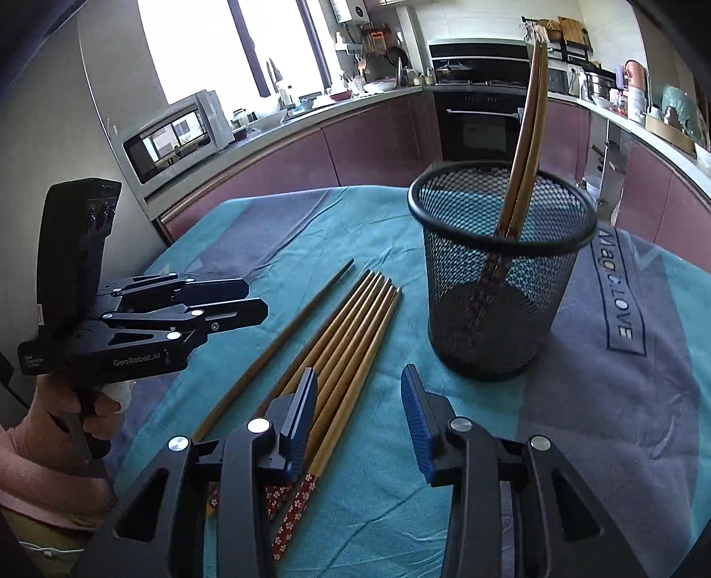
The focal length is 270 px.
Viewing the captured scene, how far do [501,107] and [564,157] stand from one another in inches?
23.68

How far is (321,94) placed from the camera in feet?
5.309

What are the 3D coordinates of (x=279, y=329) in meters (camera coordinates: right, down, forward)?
(-0.063, 0.017, 0.214)

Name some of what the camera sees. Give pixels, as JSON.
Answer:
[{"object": "black mesh cylindrical holder", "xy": [498, 284]}]

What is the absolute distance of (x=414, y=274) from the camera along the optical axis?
0.724ft

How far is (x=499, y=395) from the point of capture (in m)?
0.136

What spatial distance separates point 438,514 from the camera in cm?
10.0

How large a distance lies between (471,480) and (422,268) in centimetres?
18.6

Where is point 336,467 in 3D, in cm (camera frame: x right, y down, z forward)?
(-1.2, 8.6, 13.1)

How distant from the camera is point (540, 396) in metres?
0.126

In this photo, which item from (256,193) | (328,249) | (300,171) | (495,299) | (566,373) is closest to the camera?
(495,299)

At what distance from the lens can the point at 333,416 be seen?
0.497 feet

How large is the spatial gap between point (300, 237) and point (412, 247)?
0.135 metres

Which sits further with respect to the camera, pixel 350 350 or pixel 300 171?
pixel 300 171

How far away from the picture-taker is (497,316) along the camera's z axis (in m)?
0.110

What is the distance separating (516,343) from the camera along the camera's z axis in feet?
0.395

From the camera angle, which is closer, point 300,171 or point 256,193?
point 256,193
